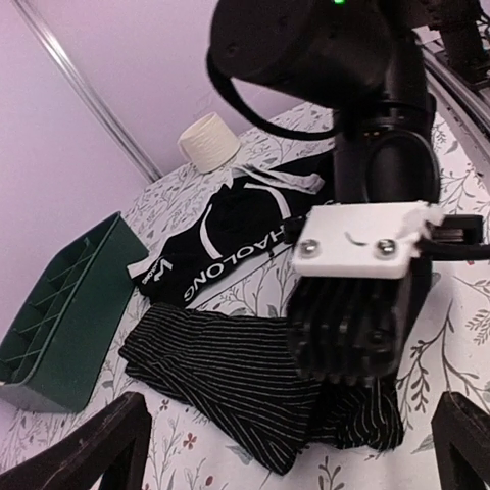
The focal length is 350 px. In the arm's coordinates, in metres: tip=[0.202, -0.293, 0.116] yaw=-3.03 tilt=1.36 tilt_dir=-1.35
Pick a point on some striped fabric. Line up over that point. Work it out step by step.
Striped fabric: pixel (227, 366)
Going straight down, the gripper lands at: (393, 474)
Gap right in the image ~ -0.113 m
Gap up in the image ~ 0.098 m
Image right, in the arm's axes = (cos(yaw), sin(yaw)) = (cos(-3.03), sin(-3.03)) = (-0.994, -0.111)
Image up, in the arm's axes = (-sin(yaw), cos(yaw)) = (0.111, -0.994)
Move = gap right * image right + gap up * image up = -0.113 * (-0.994, -0.111) + 0.098 * (0.111, -0.994) = (0.123, -0.085) m
New position = tip + move = (0.202, -0.293) + (0.123, -0.085) = (0.325, -0.378) m
Distance to move = sqrt(0.123**2 + (-0.085)**2) = 0.150 m
Lined up before the move (within 0.02 m)? 0.150 >= 0.02, so no
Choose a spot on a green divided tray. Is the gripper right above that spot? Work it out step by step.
Green divided tray: pixel (47, 361)
Going straight down, the gripper lands at: (393, 474)
Gap right in the image ~ -0.324 m
Gap up in the image ~ 0.110 m
Image right, in the arm's axes = (cos(yaw), sin(yaw)) = (cos(-3.03), sin(-3.03)) = (-0.994, -0.111)
Image up, in the arm's axes = (-sin(yaw), cos(yaw)) = (0.111, -0.994)
Move = gap right * image right + gap up * image up = -0.324 * (-0.994, -0.111) + 0.110 * (0.111, -0.994) = (0.334, -0.073) m
New position = tip + move = (0.202, -0.293) + (0.334, -0.073) = (0.536, -0.366) m
Distance to move = sqrt(0.334**2 + (-0.073)**2) = 0.342 m
Lined up (within 0.02 m)? 0.342 >= 0.02, so no
